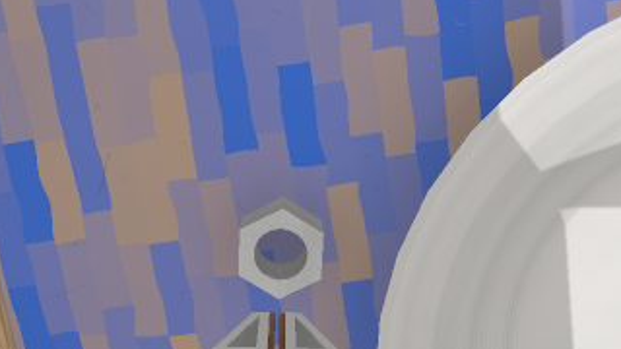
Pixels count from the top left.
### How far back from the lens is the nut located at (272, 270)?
about 22.2 centimeters

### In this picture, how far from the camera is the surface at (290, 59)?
about 21.3 centimeters

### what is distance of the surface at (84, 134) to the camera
about 21.7 centimeters

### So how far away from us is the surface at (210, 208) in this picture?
about 22.4 centimeters

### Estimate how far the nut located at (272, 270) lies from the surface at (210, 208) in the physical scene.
about 2.8 centimeters

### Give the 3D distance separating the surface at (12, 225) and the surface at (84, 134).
about 4.0 centimeters

